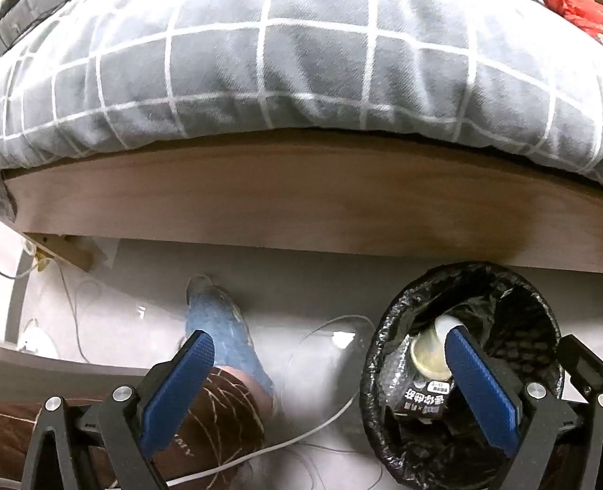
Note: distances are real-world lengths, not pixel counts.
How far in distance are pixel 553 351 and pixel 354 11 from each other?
0.418 meters

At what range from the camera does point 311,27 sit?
10.1 cm

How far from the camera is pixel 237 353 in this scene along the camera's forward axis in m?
0.469

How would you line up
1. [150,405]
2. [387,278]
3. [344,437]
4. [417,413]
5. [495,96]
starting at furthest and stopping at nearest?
[387,278]
[344,437]
[417,413]
[495,96]
[150,405]

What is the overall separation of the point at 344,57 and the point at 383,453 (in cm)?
32.4

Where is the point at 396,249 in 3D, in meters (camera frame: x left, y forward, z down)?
(-0.100, 0.295, 0.005)

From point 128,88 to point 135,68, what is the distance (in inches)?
0.49

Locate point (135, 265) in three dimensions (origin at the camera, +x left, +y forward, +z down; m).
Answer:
(0.414, 0.628, 0.047)

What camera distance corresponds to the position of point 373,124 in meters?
0.130

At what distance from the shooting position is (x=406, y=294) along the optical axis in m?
0.291

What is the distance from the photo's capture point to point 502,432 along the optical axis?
54 mm

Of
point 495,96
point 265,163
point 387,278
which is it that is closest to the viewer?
point 495,96

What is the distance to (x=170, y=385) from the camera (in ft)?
0.253

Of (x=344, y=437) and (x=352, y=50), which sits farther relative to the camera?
(x=344, y=437)

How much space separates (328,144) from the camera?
0.168 metres

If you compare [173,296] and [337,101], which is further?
[173,296]

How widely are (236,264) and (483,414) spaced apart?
56.7 cm

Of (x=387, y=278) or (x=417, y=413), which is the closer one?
(x=417, y=413)

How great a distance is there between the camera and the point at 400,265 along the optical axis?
1.864ft

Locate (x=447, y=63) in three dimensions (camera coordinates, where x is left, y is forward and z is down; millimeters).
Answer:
(-62, 97, -82)

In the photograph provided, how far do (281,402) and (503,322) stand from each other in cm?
41.2

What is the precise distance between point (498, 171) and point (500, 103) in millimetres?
76

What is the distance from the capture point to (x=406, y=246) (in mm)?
287
